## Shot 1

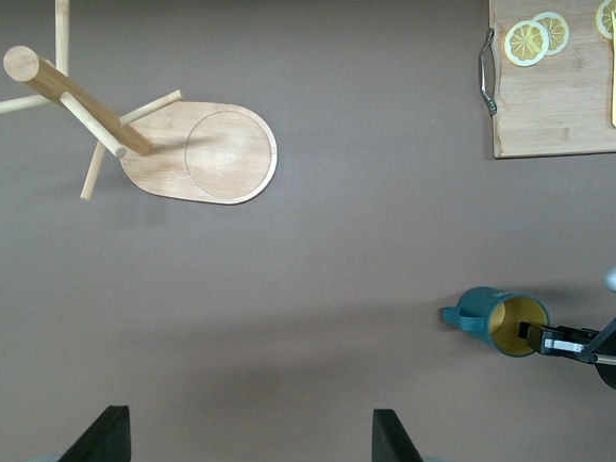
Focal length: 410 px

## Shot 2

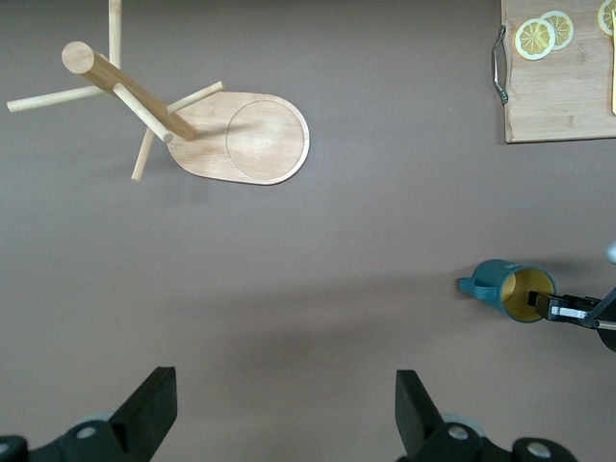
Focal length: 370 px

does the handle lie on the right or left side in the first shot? right
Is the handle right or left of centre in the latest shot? right
